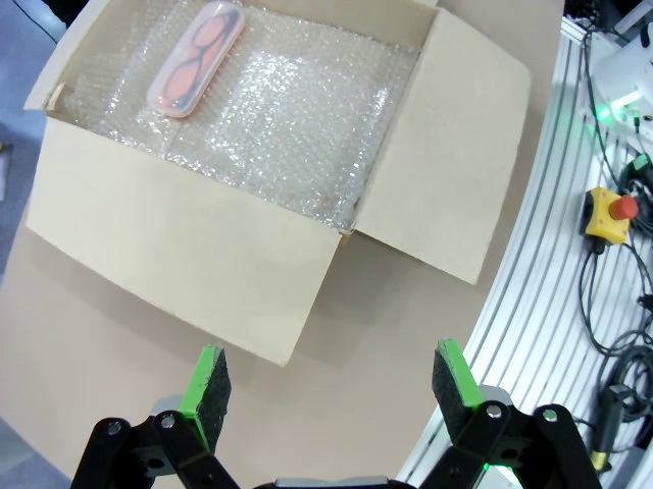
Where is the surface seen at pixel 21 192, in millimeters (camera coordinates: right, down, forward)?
(-1430, -273, 1305)

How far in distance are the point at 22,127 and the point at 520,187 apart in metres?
2.06

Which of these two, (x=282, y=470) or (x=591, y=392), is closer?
(x=282, y=470)

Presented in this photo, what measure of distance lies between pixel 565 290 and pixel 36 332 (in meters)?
0.80

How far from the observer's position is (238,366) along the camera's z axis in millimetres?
378

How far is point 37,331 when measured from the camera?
38.2cm

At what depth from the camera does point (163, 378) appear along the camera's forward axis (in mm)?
378

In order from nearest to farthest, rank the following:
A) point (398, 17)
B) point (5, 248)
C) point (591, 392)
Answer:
point (398, 17) → point (591, 392) → point (5, 248)

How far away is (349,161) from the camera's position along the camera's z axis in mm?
382

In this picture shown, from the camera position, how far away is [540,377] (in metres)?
0.51

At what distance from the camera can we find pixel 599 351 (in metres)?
0.51

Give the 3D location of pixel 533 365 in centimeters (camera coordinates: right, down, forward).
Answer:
(33.3, 18.6, 51.1)

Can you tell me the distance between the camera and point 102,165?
0.30 metres

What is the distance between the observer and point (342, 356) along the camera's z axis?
0.38 meters

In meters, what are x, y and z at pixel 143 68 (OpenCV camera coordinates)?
(-0.233, -0.231, 0.393)

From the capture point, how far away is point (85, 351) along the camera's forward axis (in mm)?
380

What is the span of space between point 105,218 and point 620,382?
82.2 cm

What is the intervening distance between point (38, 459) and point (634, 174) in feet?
6.43

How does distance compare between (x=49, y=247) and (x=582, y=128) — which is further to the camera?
(x=582, y=128)

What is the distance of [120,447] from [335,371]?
31.4 centimetres

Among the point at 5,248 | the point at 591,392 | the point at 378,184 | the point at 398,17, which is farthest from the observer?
the point at 5,248

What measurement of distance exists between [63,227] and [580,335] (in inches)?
29.73

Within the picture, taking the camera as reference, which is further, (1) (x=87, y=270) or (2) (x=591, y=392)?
(2) (x=591, y=392)
